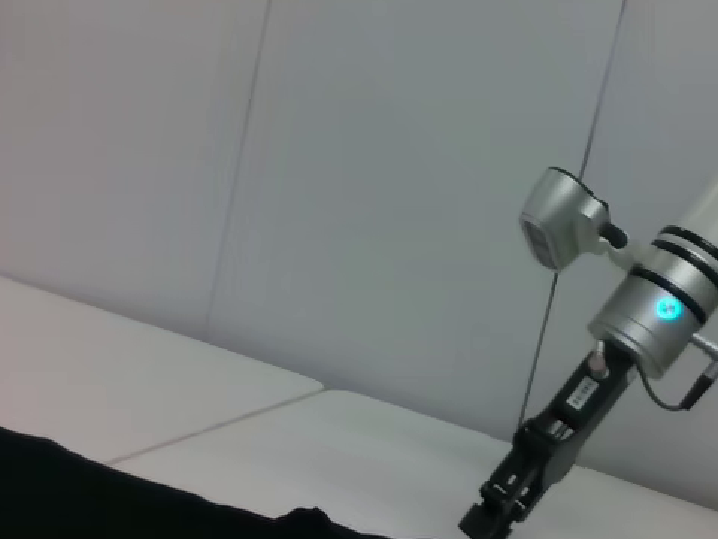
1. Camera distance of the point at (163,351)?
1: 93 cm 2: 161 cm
1: 93 cm
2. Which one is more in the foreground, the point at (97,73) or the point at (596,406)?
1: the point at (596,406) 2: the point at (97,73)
1: the point at (596,406)
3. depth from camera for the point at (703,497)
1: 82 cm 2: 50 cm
1: 82 cm
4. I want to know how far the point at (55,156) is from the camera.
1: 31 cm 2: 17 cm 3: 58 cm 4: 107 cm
4: 107 cm
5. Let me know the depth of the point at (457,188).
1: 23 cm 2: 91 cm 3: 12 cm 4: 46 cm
2: 91 cm
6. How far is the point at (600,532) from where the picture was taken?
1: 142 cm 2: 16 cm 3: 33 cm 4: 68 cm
4: 68 cm
